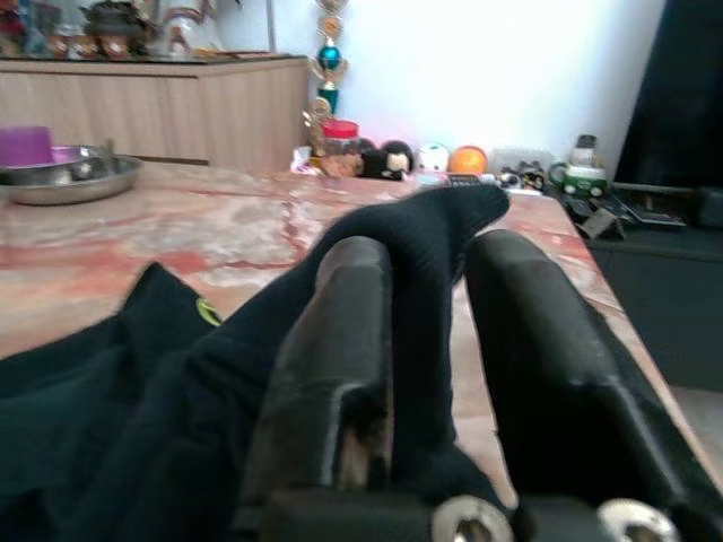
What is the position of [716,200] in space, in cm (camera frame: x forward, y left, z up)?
(102.9, -80.6, 14.1)

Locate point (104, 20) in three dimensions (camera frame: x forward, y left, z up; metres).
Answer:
(0.912, 0.515, 0.485)

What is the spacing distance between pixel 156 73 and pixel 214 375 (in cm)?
85.5

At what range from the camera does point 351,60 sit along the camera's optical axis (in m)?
1.309

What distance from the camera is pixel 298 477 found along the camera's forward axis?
60mm

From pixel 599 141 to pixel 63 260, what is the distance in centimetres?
133.9

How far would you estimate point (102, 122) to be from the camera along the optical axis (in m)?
0.889

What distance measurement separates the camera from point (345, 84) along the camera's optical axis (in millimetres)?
1344

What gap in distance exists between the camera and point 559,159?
1331mm

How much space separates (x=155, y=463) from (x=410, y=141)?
133.0 centimetres

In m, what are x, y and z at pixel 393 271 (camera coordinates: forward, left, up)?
(0.098, -0.007, -0.002)

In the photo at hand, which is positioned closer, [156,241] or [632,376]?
[632,376]

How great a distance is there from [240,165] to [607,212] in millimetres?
804

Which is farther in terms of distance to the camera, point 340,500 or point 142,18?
point 142,18

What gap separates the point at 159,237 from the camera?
0.476 m

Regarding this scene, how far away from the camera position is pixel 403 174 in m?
1.235

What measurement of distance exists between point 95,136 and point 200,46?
0.374 metres

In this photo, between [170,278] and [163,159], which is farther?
[163,159]

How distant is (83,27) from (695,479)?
1187 millimetres

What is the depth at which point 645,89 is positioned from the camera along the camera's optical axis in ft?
3.494

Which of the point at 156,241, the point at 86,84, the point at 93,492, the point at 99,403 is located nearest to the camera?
the point at 93,492

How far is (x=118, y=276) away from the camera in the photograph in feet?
1.288

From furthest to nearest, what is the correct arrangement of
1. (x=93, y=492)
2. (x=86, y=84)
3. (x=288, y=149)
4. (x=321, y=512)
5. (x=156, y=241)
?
1. (x=288, y=149)
2. (x=86, y=84)
3. (x=156, y=241)
4. (x=93, y=492)
5. (x=321, y=512)
